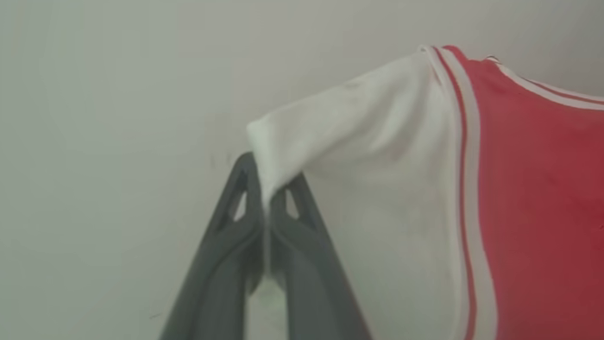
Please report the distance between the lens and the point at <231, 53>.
The camera is 26.6 centimetres from the point at <231, 53>.

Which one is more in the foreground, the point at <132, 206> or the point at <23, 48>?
The point at <23, 48> is closest.

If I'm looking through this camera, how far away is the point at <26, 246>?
Roughly 28.8 centimetres.

